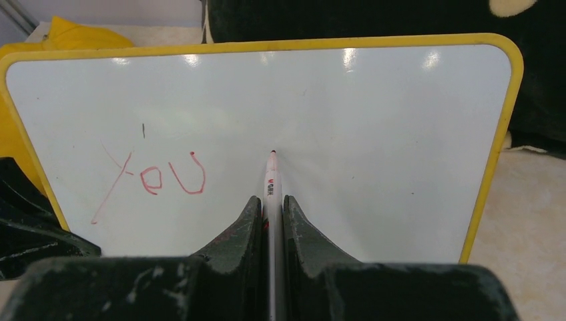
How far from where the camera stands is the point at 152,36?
59.0 cm

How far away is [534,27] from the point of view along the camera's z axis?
0.856 feet

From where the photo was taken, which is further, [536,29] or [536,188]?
[536,188]

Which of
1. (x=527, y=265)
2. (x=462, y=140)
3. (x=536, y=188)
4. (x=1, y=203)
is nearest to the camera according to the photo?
(x=462, y=140)

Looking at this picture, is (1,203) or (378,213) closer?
(378,213)

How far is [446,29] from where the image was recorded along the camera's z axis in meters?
0.273

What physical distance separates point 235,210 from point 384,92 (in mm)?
143

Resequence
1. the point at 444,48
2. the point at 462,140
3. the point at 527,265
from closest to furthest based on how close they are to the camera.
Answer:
the point at 444,48 → the point at 462,140 → the point at 527,265

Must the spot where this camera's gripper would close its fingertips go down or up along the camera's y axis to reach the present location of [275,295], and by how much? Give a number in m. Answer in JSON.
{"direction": "down", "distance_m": 0.021}

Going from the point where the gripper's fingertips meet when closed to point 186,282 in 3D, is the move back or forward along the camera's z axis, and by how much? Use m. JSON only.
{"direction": "back", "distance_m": 0.115}

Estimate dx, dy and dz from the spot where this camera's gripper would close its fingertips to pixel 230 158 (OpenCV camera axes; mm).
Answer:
(-36, -23, 68)

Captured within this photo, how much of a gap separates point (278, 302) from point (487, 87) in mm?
178

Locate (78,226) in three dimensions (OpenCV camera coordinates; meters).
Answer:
(-0.185, 0.058, 0.258)

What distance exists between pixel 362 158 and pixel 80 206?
240mm

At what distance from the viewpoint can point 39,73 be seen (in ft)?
0.662

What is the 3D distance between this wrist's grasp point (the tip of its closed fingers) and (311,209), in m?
0.085

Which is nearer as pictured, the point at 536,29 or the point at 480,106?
the point at 480,106

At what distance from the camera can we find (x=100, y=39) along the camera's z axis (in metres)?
0.512

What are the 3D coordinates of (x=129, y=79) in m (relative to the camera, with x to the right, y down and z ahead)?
(-0.106, -0.057, 0.197)

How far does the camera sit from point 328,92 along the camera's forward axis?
0.188 m

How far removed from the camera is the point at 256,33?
312mm

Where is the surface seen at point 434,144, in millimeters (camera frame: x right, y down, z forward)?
(103, -12, 195)

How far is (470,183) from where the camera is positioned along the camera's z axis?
203 mm

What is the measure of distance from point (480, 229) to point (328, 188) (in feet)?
0.828

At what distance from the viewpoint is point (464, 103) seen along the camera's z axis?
181 millimetres

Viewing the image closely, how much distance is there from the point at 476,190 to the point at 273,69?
6.53 inches

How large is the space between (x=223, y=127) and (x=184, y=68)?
0.152ft
